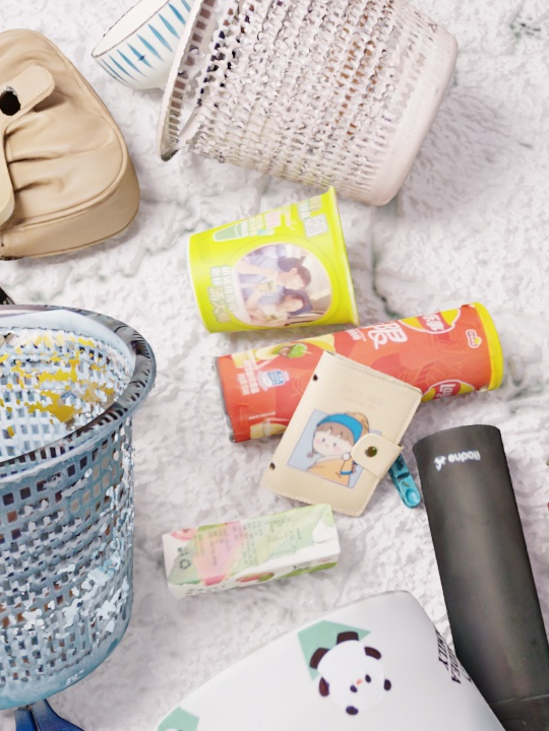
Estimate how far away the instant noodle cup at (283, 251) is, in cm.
73.9
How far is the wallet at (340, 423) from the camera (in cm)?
68.9
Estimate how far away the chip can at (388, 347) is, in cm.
72.3
